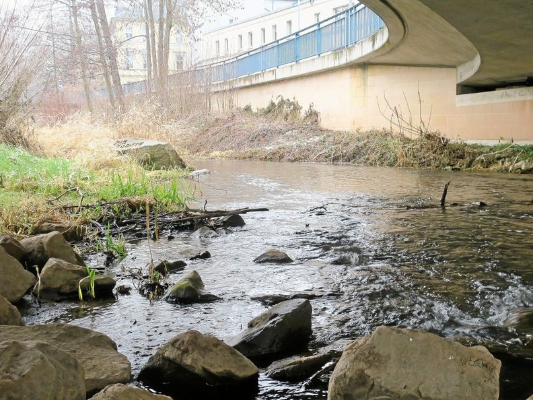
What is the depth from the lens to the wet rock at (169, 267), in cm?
384.2
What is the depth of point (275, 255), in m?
4.184
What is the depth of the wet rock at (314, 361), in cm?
227.0
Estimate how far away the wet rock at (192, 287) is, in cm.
321.9
